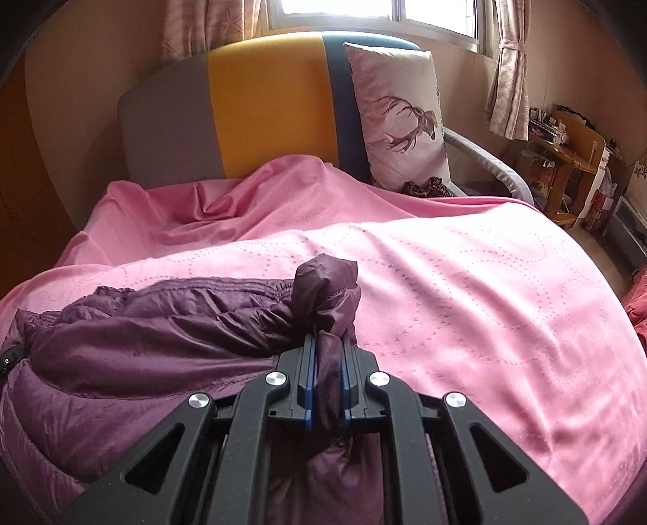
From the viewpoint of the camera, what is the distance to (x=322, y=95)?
64.5cm

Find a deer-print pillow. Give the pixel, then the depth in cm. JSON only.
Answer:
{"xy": [398, 117], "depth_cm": 61.0}

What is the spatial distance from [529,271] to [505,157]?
4.753ft

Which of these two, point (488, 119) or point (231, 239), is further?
point (488, 119)

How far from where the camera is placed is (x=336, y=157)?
0.770 m

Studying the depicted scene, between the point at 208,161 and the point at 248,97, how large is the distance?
24.4cm

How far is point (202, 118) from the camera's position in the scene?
613 millimetres

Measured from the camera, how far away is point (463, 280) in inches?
9.21

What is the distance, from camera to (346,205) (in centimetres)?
62.1

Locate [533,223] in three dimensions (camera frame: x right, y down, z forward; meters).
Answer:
(0.357, -0.078, 0.303)

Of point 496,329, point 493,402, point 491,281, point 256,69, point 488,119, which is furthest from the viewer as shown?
point 488,119

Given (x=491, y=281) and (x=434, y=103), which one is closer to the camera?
(x=491, y=281)

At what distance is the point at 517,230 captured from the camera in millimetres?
288

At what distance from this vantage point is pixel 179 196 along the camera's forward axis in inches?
27.31

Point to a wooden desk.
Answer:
(566,154)

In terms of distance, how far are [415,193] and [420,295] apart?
584 millimetres

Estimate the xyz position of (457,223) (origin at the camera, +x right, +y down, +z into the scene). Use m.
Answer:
(0.184, -0.063, 0.302)

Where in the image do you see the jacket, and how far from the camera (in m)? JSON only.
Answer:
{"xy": [134, 335], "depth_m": 0.127}

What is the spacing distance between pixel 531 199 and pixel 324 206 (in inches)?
22.50

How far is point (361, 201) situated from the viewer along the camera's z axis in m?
0.637
